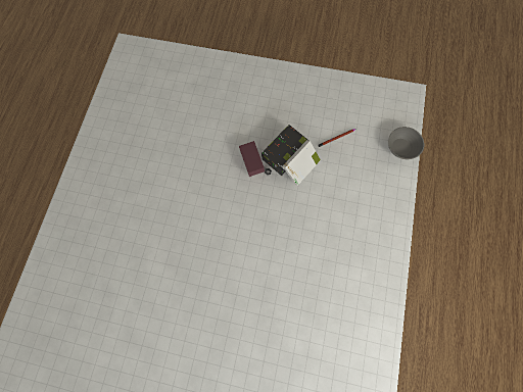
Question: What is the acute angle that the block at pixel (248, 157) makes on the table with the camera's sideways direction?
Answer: 71 degrees

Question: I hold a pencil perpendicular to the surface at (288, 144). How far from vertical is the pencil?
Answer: 0 degrees

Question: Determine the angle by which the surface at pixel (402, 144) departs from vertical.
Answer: 88 degrees

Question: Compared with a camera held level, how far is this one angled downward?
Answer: 77 degrees

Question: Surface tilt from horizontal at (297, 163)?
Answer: 47 degrees

